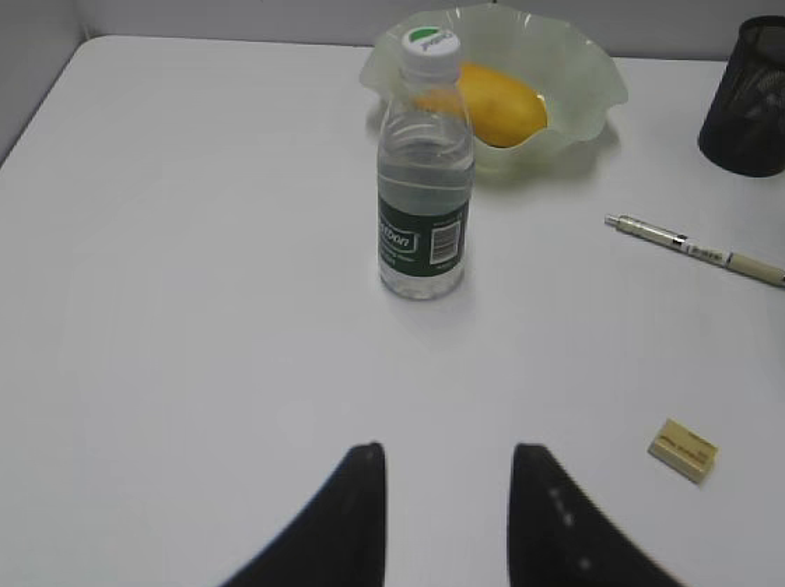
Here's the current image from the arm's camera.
Prompt: For someone standing in front of the camera and facing it, is the eraser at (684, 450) to their left or right?
Response: Left.

Prompt: Would a leftward sideways sweep of the gripper, in the camera's view, be the direction that could clip the eraser?
Response: No.

Prompt: In top-left-origin pixel coordinates, is the y of the bottle at (426, 146) minus the y of the eraser positive or negative?
Response: Negative.

